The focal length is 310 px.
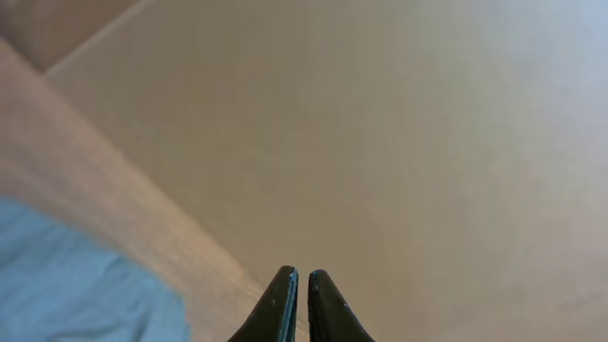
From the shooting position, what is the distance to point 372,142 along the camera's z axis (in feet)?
1.324

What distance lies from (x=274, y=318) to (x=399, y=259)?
51.9 cm

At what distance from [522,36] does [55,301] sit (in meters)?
0.482

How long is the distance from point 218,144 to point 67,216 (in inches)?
6.94

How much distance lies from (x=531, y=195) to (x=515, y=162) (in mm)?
77

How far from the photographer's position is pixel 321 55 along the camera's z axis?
13.32 inches

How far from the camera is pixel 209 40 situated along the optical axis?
32.6cm

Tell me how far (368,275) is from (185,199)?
34.2cm

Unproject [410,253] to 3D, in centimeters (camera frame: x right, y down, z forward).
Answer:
(18.1, 13.9, 52.8)

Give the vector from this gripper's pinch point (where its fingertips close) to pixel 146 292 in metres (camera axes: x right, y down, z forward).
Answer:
(-0.132, 0.067, 0.162)

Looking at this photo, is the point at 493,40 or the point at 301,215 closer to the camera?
the point at 493,40

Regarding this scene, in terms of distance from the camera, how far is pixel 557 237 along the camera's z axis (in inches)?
20.37

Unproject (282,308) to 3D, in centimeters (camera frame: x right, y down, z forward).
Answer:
(-0.5, 3.0, 6.7)

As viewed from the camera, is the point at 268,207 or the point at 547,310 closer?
the point at 268,207

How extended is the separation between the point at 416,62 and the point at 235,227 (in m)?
0.346

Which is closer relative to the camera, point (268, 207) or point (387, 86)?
point (387, 86)

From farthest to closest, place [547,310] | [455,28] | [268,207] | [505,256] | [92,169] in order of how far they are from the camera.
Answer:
[547,310], [505,256], [268,207], [92,169], [455,28]

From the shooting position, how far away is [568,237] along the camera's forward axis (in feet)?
1.705

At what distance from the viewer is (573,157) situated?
424 mm

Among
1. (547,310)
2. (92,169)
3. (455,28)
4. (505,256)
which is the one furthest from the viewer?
(547,310)

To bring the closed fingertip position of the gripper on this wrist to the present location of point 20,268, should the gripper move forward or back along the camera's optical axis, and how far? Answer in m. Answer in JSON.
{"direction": "forward", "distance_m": 0.101}

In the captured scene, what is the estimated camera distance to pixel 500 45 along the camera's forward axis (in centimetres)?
33.5

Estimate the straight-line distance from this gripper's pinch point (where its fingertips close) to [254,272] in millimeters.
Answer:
482

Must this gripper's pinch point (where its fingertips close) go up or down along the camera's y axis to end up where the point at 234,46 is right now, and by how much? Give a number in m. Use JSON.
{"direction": "up", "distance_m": 0.169}

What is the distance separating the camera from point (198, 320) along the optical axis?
0.400 metres

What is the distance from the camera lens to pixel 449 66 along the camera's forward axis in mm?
349

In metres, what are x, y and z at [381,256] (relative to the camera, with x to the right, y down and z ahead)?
(0.131, 0.144, 0.531)
